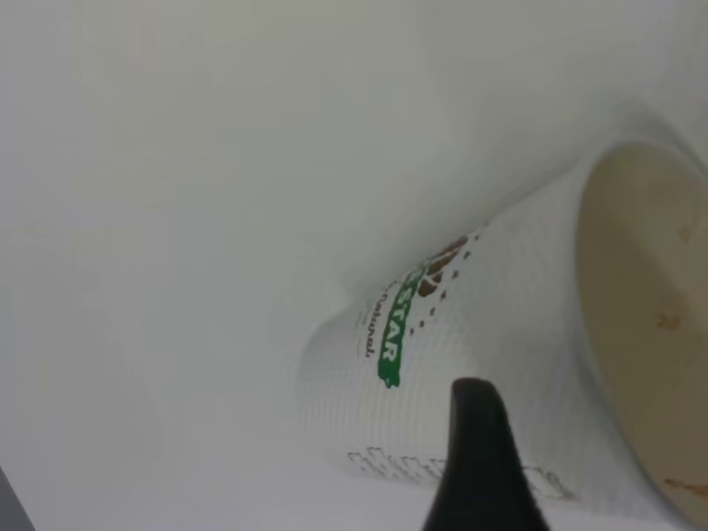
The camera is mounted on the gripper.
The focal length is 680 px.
the spot at pixel [159, 243] z distance from camera: 34 centimetres
the spot at pixel [314, 283] z distance from camera: 29 centimetres
the spot at pixel [596, 469] z distance from camera: 14 centimetres
the spot at pixel [125, 40] z distance from camera: 32 centimetres
the spot at pixel [623, 50] z distance from camera: 20 centimetres
the spot at pixel [227, 273] z distance from camera: 32 centimetres
